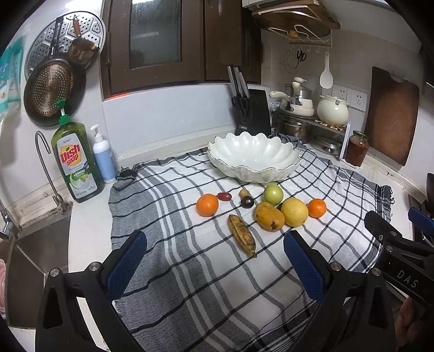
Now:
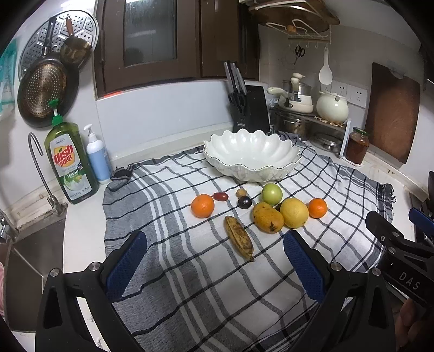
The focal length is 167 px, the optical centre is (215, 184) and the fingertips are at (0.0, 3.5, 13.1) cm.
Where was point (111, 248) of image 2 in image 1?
[117, 245]
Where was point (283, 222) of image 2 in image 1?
[284, 220]
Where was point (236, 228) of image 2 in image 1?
[239, 225]
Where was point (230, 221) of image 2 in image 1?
[233, 220]
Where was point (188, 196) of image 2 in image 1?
[192, 196]
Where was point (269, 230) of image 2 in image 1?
[271, 228]
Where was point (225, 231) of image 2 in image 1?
[229, 228]
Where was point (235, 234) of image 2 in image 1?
[238, 232]
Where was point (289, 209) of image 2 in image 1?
[289, 208]
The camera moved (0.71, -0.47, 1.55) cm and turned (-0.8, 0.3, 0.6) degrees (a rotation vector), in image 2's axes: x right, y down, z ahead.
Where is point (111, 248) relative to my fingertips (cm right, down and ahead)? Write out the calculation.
Match in image 1: (117, 245)
Lens distortion: too large to triangulate
Depth by eye: about 25.3 cm
Right of the camera: about -19.3 cm
Down from the camera: about 12.1 cm
From the fingertips = (right, down, depth) - fingertips = (-19.3, 12.1, 25.3) - (0.0, 3.5, 13.1) = (-19.3, 8.6, 12.2) cm
Between the fingers? no
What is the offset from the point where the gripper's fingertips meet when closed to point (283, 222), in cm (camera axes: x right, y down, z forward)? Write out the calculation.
Match in image 1: (284, 220)
Lens distortion: small
Corrected for the turn = (284, 220) rotated by (0.8, -0.3, -0.6) degrees = (283, 217)
Parallax in y = 217 - 222 = -5 px, too small to triangulate
Depth by eye: about 27.9 cm
Right of the camera: about 12.4 cm
Down from the camera: about 6.9 cm
From the fingertips = (right, down, depth) - fingertips = (12.4, 6.9, 27.9) - (0.0, 3.5, 13.1) = (12.4, 3.4, 14.8) cm
Between the fingers? no
